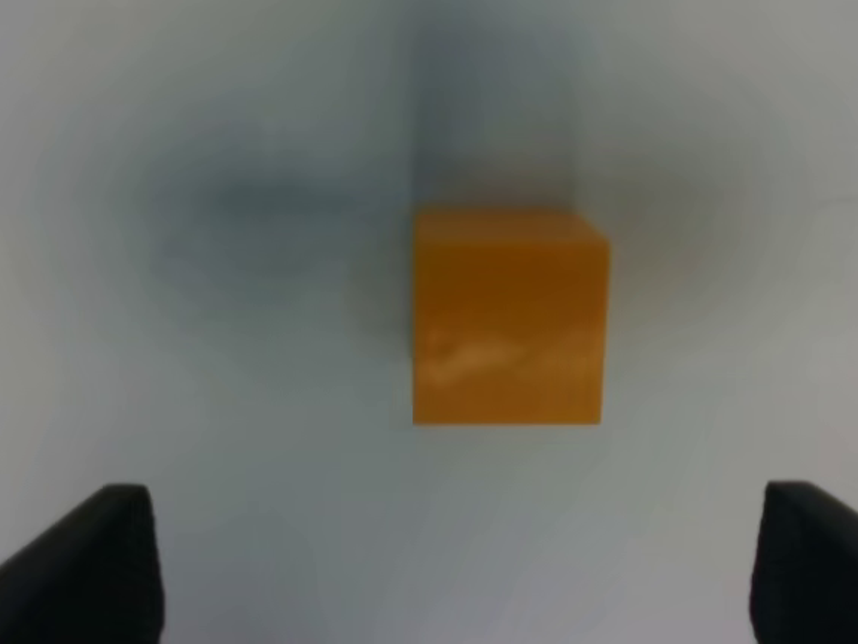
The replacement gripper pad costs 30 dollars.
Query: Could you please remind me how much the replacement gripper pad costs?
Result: 30 dollars
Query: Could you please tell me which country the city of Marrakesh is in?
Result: Morocco
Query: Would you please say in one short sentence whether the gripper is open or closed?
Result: The gripper is open, with its two fingers spread apart.
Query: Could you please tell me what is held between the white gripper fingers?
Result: Nothing is held, and the fingers are black.
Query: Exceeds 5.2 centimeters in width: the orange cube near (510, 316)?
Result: No.
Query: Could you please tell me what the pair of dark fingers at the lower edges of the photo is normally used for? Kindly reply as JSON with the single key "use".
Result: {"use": "gripping and holding objects"}
